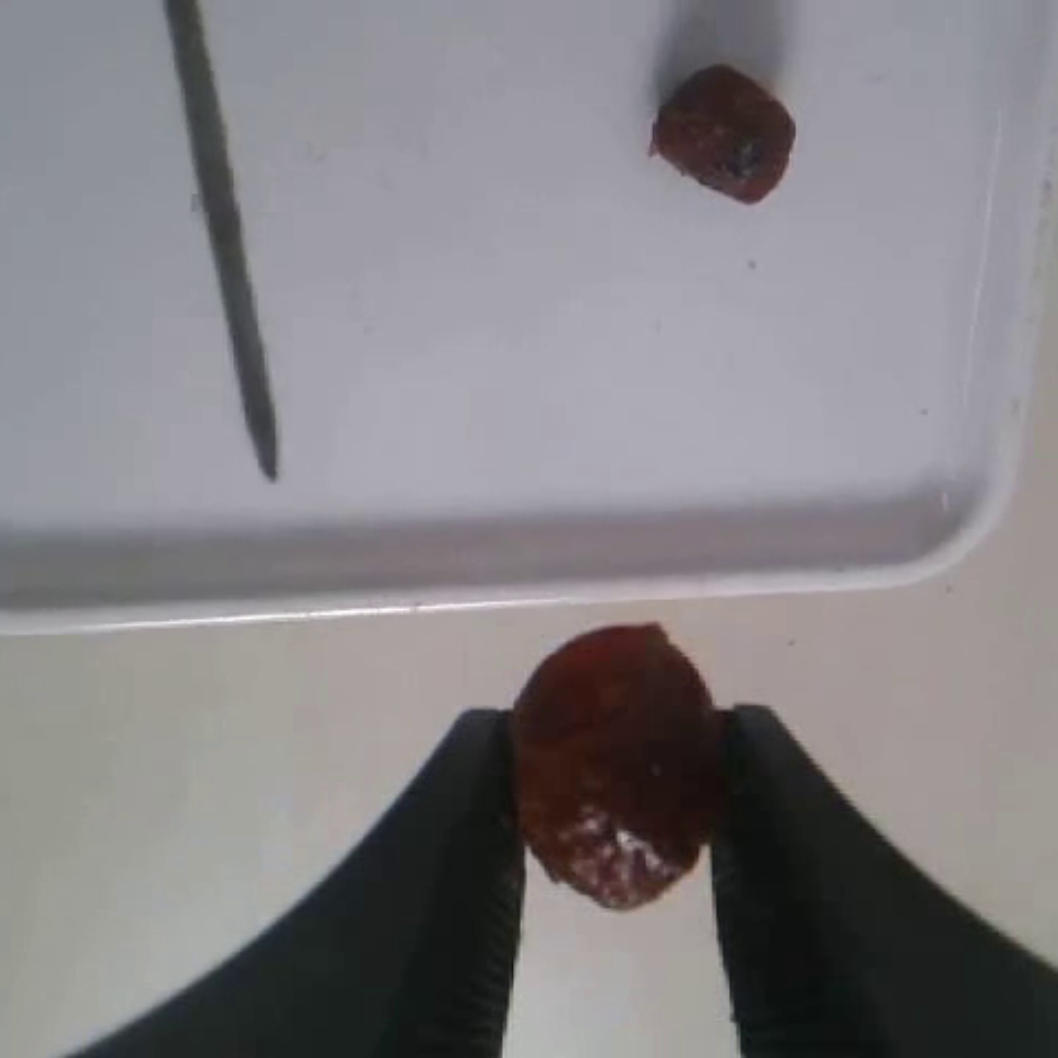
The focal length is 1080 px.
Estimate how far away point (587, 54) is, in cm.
22.7
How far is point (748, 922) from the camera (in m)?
0.10
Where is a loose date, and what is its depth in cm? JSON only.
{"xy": [724, 133], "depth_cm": 21.6}
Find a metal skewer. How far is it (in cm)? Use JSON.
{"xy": [228, 243], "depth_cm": 22.8}
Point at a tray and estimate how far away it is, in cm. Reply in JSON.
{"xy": [455, 549], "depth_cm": 25.8}
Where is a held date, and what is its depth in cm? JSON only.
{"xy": [613, 796], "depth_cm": 10.8}
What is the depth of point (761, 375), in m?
0.26
